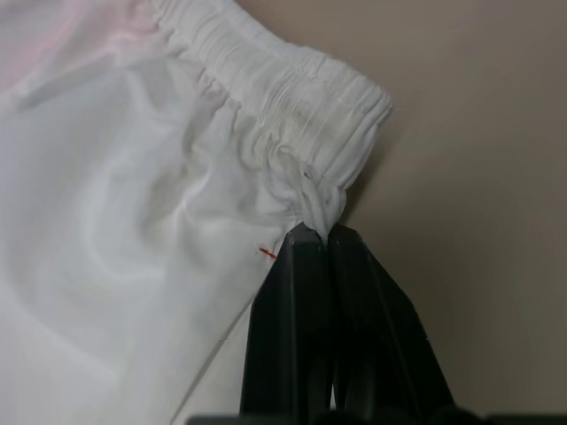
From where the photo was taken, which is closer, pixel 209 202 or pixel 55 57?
pixel 209 202

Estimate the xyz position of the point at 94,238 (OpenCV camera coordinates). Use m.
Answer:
(-0.062, 0.009, 0.114)

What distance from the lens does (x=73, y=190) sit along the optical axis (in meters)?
0.12

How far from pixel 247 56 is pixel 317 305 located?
81 millimetres

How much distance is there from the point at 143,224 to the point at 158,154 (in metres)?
0.02

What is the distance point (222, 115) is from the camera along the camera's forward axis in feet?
0.35

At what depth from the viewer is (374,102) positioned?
0.296ft

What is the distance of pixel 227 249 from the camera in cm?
9.8

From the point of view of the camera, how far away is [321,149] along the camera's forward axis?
0.297 feet

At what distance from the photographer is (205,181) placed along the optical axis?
10.4 centimetres

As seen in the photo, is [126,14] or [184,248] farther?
[126,14]

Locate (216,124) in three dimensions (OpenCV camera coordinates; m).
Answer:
(-0.021, -0.027, 0.108)

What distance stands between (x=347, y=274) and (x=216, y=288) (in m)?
0.04

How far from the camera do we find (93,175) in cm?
12.1

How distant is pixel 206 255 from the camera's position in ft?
0.33

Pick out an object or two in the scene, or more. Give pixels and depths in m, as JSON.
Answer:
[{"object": "gathered waistband", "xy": [292, 96], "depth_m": 0.099}]

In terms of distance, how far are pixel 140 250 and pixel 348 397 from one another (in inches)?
2.91
